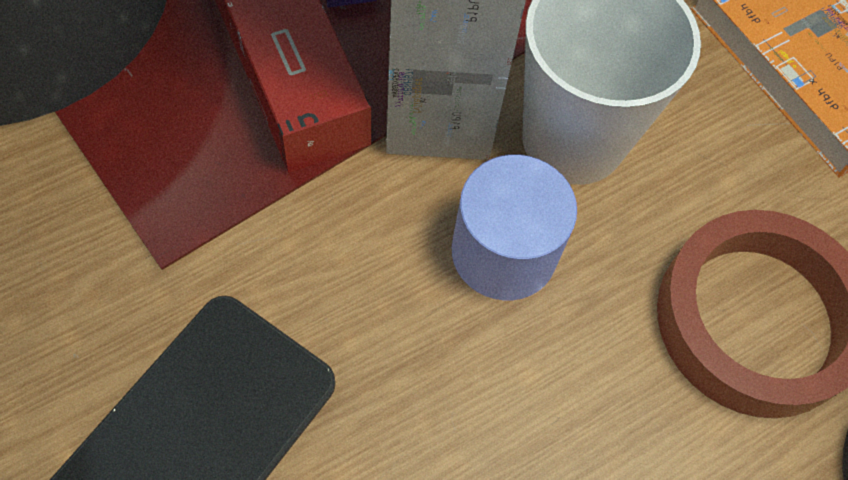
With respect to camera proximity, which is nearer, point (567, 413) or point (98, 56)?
point (567, 413)

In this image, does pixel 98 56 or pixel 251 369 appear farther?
pixel 98 56

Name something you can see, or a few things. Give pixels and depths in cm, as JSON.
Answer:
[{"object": "cup", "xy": [605, 67], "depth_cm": 50.3}]

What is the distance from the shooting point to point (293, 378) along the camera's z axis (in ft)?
1.46

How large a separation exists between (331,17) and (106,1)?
0.13 m

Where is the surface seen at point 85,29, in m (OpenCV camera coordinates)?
(-0.169, -0.105, 0.473)

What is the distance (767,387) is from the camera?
0.44 m

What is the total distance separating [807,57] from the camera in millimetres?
526

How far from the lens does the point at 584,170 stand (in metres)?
0.49

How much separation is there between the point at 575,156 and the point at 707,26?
14.9cm

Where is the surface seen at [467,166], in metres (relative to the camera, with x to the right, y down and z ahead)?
(0.023, -0.039, 0.509)

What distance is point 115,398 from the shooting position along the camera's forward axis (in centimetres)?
44.5

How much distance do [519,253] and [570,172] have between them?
8.2 centimetres

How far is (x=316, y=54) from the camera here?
485 millimetres

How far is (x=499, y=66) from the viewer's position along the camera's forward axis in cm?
43.2

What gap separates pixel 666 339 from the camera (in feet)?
1.53

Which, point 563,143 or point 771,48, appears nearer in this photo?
point 563,143

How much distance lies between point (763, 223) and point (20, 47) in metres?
0.37
